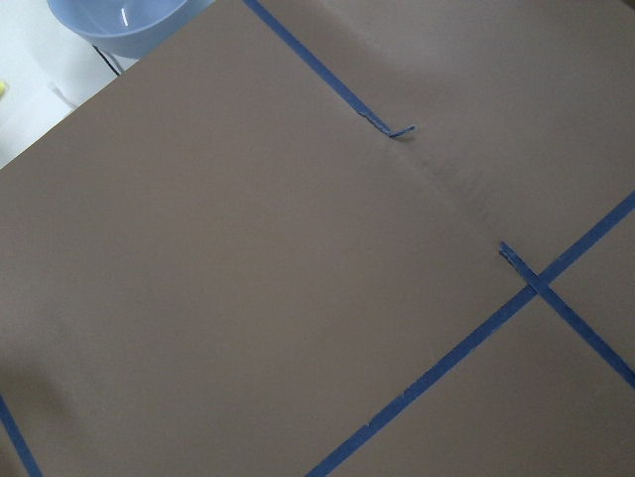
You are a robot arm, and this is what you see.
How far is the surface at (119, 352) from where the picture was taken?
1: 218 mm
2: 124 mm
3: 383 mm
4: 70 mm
3
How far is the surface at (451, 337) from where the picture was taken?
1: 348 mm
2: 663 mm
1
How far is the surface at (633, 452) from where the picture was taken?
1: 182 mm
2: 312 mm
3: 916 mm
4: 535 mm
2
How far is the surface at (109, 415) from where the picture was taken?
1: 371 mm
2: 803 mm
1
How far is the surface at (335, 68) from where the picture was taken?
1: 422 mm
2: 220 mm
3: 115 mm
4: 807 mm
1
